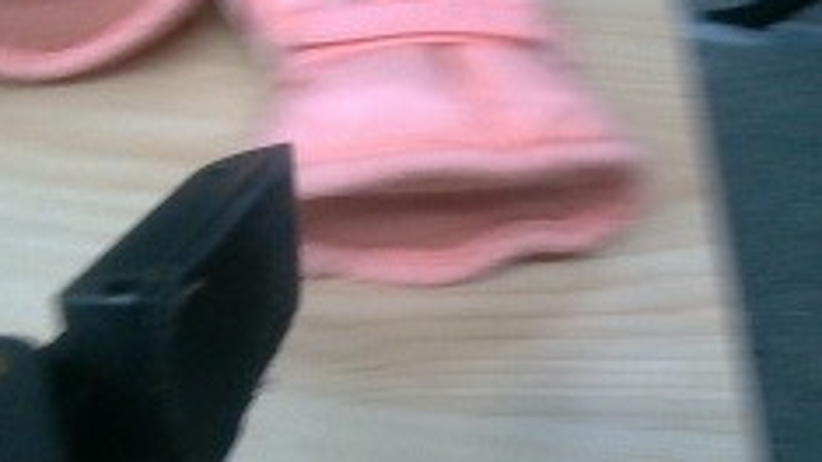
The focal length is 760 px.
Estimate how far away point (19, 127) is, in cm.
22.4
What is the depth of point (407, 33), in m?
0.19
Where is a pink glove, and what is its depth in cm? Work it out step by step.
Location: (438, 68)
Edge pixels: (277, 102), (556, 34)
Size in the image = sqrt((556 - 277)^2 + (102 - 34)^2) = 287 px
Actual size: about 7.4 cm
Depth = focal length * actual size / size in the image = 760 * 7.4 / 287 = 19.6 cm
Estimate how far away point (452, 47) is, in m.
0.19
